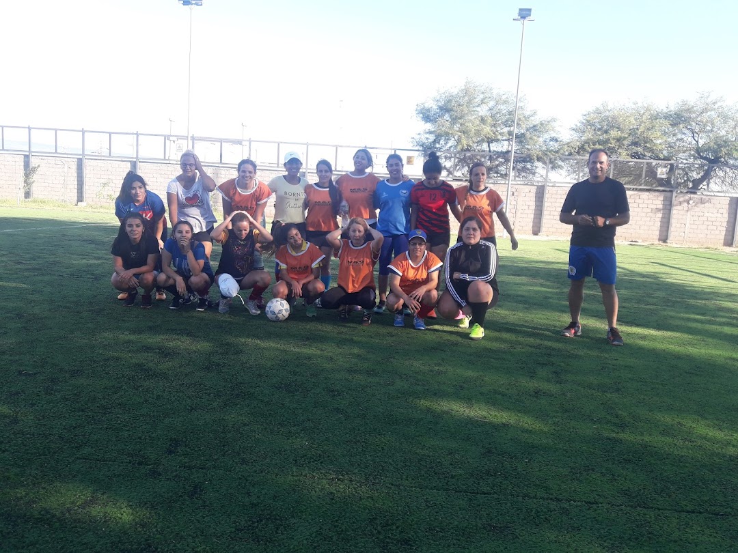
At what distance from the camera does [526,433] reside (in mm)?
3510

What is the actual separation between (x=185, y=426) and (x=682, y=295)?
27.8ft

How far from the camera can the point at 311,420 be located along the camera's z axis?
354cm

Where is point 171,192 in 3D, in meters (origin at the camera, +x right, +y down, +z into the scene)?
(-2.19, -0.93, 6.79)

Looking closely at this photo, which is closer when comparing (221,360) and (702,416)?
(702,416)

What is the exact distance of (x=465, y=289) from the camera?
20.1 ft

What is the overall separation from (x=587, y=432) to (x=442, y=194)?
364 cm

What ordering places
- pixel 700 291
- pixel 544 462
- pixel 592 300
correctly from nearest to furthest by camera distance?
pixel 544 462 → pixel 592 300 → pixel 700 291

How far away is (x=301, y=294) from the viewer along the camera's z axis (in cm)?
646

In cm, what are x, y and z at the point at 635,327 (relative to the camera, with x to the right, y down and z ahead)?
(295, 56, 678)

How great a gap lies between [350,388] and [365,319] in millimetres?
2119

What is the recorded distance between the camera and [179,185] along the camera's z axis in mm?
6867

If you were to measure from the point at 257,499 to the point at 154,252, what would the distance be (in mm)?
4513

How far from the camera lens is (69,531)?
232cm

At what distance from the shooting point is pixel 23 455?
9.61 ft

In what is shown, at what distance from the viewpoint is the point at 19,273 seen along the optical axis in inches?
317

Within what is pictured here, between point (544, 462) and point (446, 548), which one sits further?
point (544, 462)

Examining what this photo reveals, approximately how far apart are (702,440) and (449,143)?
38240 millimetres

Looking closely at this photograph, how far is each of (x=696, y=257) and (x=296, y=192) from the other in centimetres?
1594

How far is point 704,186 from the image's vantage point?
2712 cm

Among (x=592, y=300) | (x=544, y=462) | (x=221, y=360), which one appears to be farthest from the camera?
(x=592, y=300)

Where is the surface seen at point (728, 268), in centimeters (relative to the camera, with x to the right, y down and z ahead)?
(871, -19, 1484)
